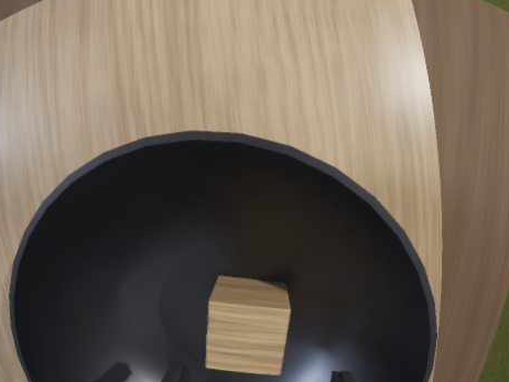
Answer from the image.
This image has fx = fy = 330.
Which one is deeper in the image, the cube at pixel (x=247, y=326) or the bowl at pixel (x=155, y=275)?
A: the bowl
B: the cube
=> A
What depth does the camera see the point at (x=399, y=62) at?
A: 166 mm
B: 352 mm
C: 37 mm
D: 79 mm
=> A
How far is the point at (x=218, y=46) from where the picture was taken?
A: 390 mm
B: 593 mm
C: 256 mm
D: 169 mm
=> D
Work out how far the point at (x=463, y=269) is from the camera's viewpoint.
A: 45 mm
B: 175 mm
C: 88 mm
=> B
